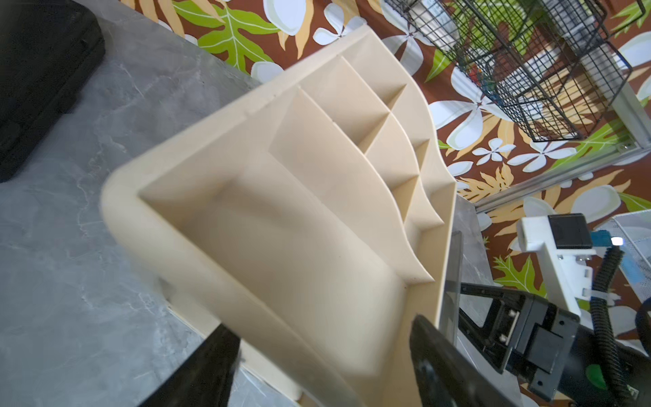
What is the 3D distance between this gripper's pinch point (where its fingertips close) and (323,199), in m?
0.09

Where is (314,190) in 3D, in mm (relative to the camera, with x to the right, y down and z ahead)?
(-7, -8, 163)

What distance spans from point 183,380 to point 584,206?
0.92 meters

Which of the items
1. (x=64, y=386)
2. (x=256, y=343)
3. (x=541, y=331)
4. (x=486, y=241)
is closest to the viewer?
(x=256, y=343)

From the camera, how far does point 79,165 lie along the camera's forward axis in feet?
0.93

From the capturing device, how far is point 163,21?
43.5 cm

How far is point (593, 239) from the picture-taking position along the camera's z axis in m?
0.21

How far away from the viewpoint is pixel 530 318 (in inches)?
7.64

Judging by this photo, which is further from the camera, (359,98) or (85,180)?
(85,180)

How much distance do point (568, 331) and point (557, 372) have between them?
0.105ft

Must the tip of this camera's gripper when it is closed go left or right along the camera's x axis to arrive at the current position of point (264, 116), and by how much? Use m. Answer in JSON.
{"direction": "left", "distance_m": 0.029}

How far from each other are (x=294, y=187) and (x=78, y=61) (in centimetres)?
35.3

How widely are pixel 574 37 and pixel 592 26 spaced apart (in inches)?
0.87

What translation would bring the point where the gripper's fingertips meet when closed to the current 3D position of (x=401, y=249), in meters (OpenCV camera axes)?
(0.054, -0.019, 0.062)

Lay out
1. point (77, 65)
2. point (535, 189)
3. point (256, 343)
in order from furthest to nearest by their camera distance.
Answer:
point (535, 189) > point (77, 65) > point (256, 343)

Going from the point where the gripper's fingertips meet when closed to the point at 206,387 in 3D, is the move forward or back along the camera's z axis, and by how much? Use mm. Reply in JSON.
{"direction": "back", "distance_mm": 25}

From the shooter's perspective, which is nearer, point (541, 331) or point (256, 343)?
point (256, 343)

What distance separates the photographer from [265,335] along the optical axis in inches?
2.92

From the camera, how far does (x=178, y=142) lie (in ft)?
0.26

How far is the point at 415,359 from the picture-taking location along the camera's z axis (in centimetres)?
9.0

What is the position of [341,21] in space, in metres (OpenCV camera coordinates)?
(0.032, -0.302, 0.410)

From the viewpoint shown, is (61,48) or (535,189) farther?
(535,189)

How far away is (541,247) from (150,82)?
55.9 cm

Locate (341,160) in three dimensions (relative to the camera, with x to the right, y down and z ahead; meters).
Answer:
(0.011, -0.023, 0.140)

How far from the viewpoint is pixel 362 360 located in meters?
0.14

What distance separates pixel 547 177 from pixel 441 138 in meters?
0.37

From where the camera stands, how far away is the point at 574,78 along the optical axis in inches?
17.07
